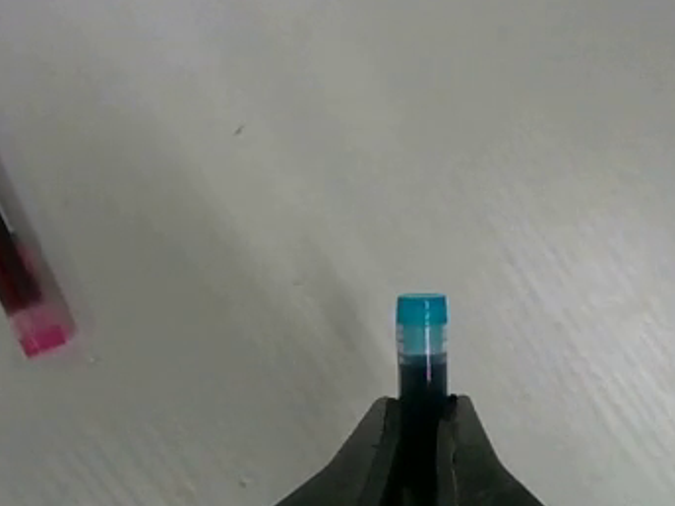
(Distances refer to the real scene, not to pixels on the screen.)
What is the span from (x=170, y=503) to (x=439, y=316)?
9.7cm

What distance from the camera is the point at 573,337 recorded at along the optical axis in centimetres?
19.7

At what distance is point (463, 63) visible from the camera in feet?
0.653

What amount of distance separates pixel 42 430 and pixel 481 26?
0.150 meters

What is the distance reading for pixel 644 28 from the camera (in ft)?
0.644

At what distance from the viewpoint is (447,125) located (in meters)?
0.199

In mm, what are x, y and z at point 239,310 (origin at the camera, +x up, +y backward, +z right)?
(-15, -202, -24)

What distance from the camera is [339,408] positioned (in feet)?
0.656

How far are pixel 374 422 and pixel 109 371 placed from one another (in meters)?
0.098

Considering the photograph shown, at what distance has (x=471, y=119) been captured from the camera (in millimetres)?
199

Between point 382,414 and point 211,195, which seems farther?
point 211,195

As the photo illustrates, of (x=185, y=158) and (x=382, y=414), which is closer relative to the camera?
(x=382, y=414)

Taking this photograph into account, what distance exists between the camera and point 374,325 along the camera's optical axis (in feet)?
0.655

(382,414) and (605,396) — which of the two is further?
(605,396)

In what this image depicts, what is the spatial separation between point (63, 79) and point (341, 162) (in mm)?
70

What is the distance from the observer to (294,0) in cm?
20.1

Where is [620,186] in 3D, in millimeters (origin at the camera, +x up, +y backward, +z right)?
(18, -196, 74)

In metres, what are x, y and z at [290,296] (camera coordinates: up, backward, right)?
(-0.011, -0.201, -0.011)

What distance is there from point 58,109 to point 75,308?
49 mm

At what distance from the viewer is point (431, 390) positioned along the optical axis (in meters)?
0.139

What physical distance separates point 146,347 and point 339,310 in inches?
1.93
